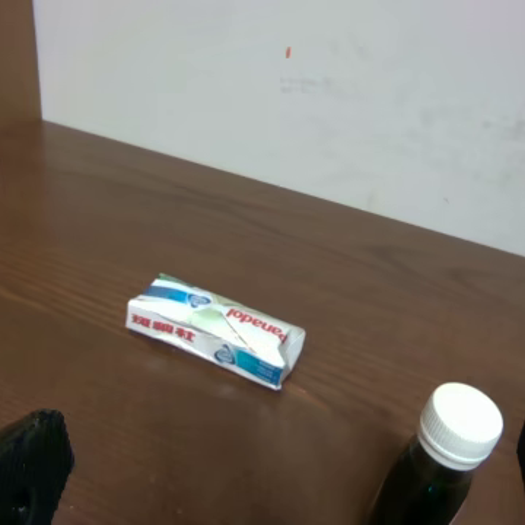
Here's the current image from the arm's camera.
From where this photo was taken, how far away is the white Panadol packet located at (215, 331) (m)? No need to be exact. 0.32 metres.
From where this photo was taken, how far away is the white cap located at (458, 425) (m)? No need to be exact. 0.18 metres.
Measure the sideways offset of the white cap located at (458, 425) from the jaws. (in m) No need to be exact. Right 0.07 metres.
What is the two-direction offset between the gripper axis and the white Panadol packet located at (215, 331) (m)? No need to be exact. Left 0.05 metres, then down 0.11 metres.
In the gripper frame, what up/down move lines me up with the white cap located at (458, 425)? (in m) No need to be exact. Down 0.06 metres.
